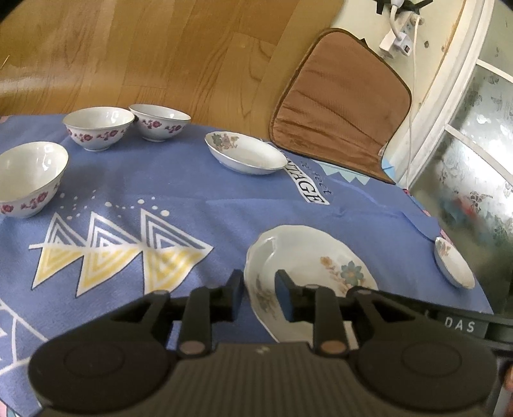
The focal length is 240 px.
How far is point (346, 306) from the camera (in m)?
0.093
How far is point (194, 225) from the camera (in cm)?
19.6
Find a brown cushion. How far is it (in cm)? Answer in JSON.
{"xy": [344, 103], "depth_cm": 48.8}
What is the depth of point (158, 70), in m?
0.348
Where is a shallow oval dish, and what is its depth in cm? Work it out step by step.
Position in the image: (243, 154)
Edges: (207, 144), (286, 165)
Apparent span = √((286 − 207)² + (165 − 144)²) = 82 px
Real span ≈ 11.0 cm
Depth = focal length × real span ÷ apparent span = 240 × 11.0 ÷ 82 = 32.2 cm
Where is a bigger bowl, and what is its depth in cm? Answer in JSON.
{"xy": [89, 120], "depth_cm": 22.7}
